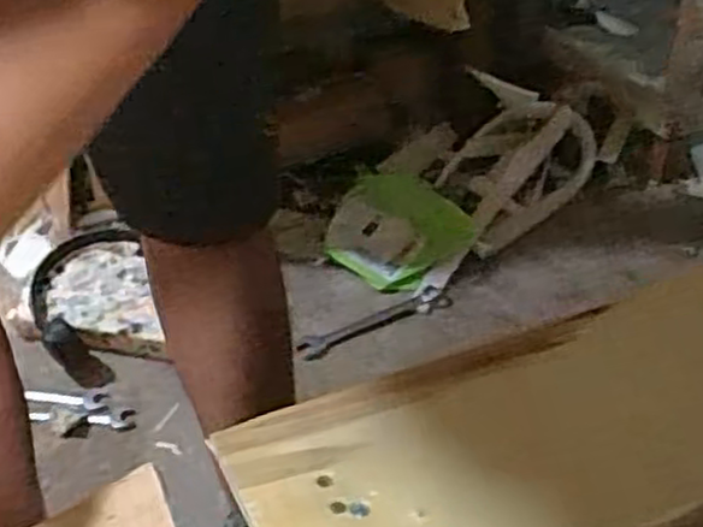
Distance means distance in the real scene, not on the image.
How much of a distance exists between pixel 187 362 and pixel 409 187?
0.661 m

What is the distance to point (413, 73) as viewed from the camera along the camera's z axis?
4.482 ft

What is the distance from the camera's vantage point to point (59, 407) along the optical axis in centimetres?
106.6

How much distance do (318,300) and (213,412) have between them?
0.516 m

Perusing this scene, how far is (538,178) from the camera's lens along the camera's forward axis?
1.367 metres

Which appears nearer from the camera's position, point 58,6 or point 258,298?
point 58,6

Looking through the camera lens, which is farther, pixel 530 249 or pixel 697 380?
pixel 530 249

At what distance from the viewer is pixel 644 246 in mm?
1270

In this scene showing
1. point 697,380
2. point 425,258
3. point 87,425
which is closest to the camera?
point 697,380

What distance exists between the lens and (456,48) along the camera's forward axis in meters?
1.392

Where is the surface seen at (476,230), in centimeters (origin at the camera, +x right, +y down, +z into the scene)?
(18.3, -4.9, 128.7)

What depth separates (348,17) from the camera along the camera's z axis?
52.75 inches

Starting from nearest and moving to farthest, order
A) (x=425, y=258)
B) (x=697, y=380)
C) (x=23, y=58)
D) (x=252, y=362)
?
(x=23, y=58), (x=697, y=380), (x=252, y=362), (x=425, y=258)

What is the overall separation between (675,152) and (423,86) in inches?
16.36

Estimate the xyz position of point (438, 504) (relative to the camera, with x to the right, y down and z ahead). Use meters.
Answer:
(0.043, 0.120, 0.433)

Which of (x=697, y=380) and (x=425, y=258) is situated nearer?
(x=697, y=380)

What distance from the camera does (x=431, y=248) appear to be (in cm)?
125.7

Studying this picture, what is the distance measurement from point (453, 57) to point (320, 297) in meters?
0.459

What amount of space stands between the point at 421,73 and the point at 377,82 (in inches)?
2.81

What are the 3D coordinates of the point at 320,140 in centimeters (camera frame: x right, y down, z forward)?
(-4.8, -19.1, 133.6)

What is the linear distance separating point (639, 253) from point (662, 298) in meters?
0.612

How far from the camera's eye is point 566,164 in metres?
1.356

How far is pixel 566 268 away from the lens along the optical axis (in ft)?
4.107
